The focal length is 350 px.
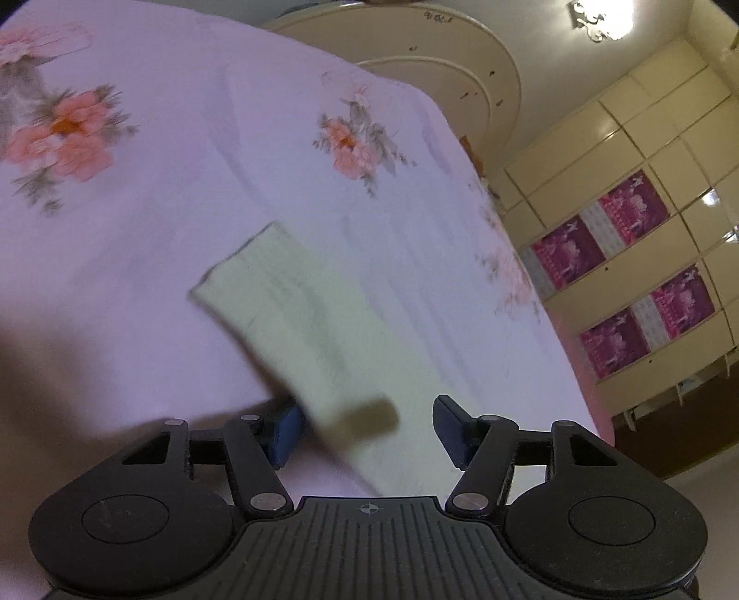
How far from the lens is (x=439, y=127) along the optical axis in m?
0.442

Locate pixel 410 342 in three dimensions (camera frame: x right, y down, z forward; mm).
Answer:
(22, 12, 210)

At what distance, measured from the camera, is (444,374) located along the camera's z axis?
219 millimetres

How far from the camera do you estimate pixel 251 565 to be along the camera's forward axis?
0.043 meters

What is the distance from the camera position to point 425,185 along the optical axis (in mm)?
338

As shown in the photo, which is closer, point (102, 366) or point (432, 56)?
point (102, 366)

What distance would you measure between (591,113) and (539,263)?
4.243 feet

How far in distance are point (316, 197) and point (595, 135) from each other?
2.717 m

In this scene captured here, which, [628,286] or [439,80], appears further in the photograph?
[628,286]

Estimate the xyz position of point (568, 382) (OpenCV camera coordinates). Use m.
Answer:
(0.262, 0.081, 0.413)

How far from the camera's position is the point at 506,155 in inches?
84.70

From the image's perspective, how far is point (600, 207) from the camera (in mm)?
2038

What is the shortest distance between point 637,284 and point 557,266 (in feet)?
2.160

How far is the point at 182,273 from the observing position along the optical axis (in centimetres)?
12.4

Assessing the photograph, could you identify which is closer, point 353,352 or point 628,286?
point 353,352

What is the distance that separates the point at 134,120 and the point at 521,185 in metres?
2.717

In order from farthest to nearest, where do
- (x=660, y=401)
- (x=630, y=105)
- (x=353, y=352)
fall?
(x=660, y=401)
(x=630, y=105)
(x=353, y=352)

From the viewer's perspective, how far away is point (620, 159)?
1.847 m

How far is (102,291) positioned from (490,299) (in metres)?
0.316

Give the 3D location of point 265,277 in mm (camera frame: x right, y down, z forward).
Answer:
(-50, -20, 154)

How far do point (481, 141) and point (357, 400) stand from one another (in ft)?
6.599

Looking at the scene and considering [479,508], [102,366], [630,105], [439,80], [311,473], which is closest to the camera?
[479,508]

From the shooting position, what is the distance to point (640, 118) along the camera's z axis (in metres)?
1.648
